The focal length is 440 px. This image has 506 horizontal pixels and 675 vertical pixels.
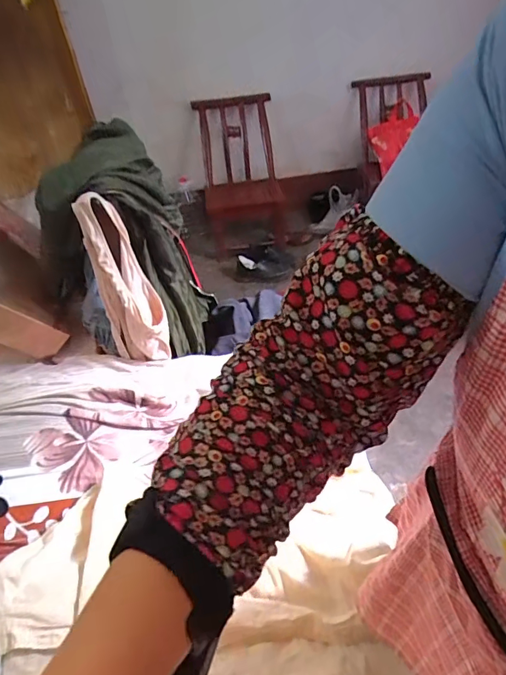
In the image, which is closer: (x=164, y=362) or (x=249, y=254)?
(x=164, y=362)

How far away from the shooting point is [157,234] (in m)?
0.882

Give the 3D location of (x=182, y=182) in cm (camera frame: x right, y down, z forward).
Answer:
(-43.8, -96.7, 274.3)

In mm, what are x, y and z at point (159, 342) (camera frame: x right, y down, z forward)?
(-193, 11, 906)

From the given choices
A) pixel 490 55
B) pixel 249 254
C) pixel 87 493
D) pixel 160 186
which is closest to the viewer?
pixel 490 55

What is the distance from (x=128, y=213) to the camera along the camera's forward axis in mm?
813

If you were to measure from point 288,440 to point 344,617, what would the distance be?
499 millimetres

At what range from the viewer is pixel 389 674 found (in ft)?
1.880

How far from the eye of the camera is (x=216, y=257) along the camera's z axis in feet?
8.868

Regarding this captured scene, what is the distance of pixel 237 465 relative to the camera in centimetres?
23.5

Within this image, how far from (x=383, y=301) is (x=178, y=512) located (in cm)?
15.0

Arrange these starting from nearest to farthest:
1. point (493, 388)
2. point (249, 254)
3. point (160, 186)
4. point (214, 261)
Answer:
1. point (493, 388)
2. point (160, 186)
3. point (249, 254)
4. point (214, 261)

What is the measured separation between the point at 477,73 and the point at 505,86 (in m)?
0.018

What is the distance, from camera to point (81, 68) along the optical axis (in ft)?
6.465

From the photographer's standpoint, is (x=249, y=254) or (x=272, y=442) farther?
(x=249, y=254)

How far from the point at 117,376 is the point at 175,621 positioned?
0.742 meters

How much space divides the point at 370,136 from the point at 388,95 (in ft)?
0.757

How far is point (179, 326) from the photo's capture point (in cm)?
100.9

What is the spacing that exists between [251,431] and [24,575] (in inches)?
22.17

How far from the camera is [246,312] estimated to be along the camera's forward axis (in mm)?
1204

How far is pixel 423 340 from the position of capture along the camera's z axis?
24.2cm

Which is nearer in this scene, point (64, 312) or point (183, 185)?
point (64, 312)

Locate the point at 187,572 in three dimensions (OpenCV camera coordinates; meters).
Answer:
(-0.035, 0.126, 0.235)
